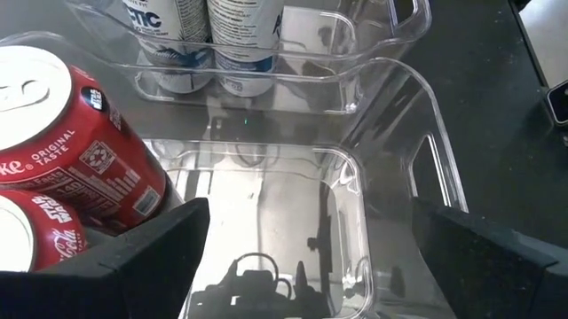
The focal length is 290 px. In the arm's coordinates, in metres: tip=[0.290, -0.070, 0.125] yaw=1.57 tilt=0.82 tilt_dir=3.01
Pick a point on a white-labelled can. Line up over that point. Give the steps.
White-labelled can: pixel (245, 20)
Where the gripper would land: (278, 260)
Error right in the image ≈ -0.035 m
Error up in the image ≈ 0.144 m
Image right, in the arm's axes = (cos(yaw), sin(yaw)) = (cos(1.57), sin(1.57)) = (0.001, 1.000)
Image up, in the arm's axes = (-sin(yaw), cos(yaw)) = (-1.000, 0.001)
Move = error right · image right + error up · image up = -0.035 · (0.001, 1.000) + 0.144 · (-1.000, 0.001) = (-0.144, -0.035) m
Target = tip + move = (0.290, -0.070) + (-0.144, -0.035) = (0.146, -0.105) m
Length of the move = √((-0.144)² + (-0.035)²) = 0.148 m
Lined up before the move (within 0.02 m)? 0.148 ≥ 0.02, so no
